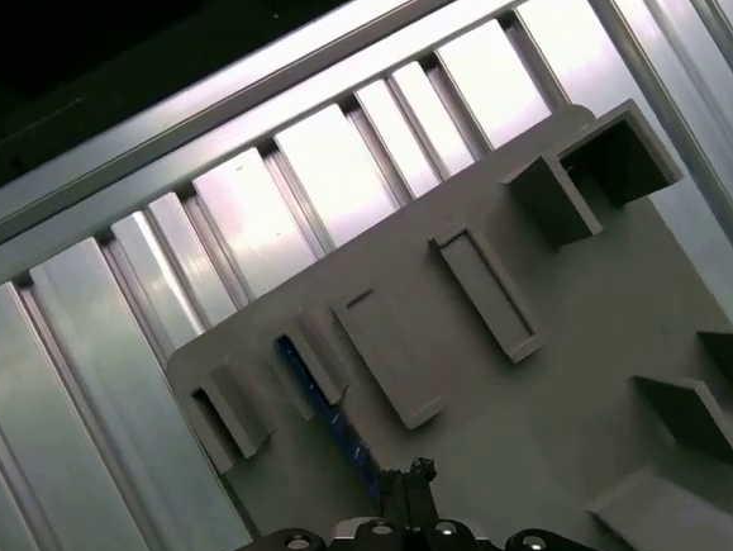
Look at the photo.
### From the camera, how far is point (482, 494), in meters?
0.201 meters.

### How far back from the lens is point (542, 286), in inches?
8.1 inches or so.

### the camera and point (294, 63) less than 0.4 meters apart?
yes

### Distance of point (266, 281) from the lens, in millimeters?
Roughly 211 millimeters.

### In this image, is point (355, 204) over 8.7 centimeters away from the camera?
yes

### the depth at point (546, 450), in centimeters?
Approximately 20.1 centimeters.

